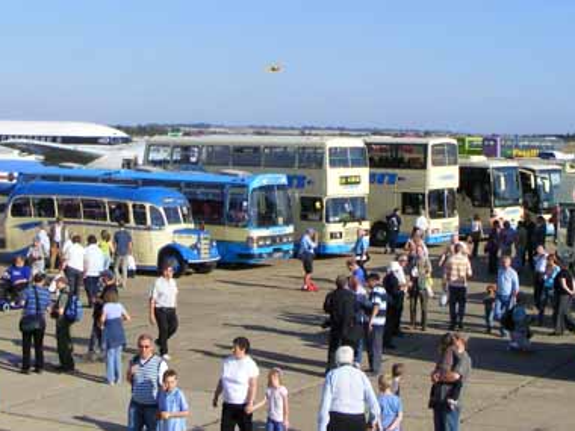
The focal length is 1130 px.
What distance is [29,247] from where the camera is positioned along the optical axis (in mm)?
27209

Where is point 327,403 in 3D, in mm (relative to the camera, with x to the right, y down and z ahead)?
(332, 1557, 9390)

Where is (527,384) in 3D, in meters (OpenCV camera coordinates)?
(3.14, 2.22, 14.92)

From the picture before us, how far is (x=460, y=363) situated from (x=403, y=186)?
2321 centimetres

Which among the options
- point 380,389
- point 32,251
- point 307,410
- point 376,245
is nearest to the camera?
point 380,389

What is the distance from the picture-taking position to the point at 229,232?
1100 inches

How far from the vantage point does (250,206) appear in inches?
1083

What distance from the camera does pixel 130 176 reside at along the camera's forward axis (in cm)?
2918

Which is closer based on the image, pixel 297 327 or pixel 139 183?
pixel 297 327

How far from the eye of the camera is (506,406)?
13585 mm

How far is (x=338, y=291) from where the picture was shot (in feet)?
46.4

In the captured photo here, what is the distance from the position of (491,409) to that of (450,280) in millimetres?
5115

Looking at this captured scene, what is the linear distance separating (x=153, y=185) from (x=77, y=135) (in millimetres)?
35992

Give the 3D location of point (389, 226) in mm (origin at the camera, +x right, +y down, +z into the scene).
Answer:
(2856, 297, 31761)

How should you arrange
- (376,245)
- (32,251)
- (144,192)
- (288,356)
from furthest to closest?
(376,245)
(144,192)
(32,251)
(288,356)

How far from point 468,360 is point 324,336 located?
827 centimetres

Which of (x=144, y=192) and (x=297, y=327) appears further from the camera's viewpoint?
(x=144, y=192)

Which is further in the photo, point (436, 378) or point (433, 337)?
point (433, 337)

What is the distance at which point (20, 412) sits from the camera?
12.9 m

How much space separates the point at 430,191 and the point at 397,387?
2288 cm

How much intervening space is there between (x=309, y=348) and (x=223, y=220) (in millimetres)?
10918

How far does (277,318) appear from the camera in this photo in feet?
67.6

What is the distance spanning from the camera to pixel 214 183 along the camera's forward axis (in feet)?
92.2
